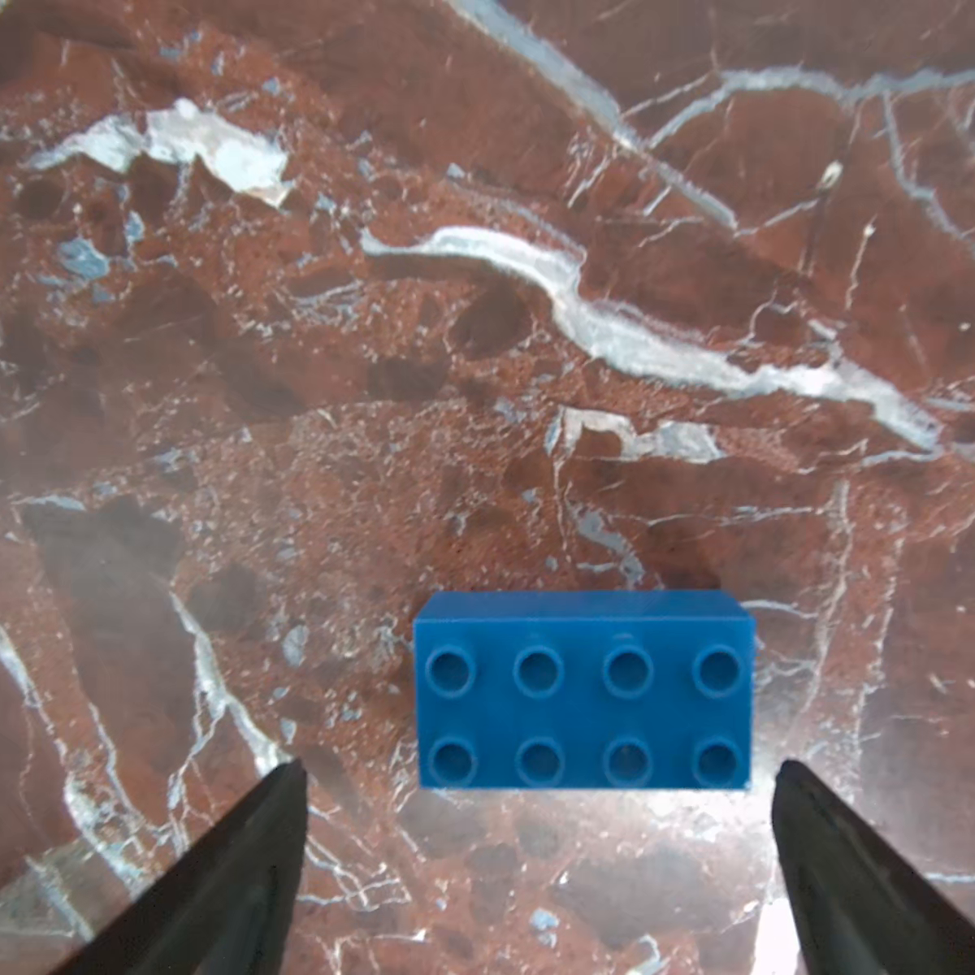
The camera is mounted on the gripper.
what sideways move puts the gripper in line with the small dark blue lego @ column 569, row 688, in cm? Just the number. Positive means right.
0.7

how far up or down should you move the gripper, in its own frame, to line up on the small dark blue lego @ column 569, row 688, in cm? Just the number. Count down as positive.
-1.1

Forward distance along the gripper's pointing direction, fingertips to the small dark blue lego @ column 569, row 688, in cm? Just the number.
1.3

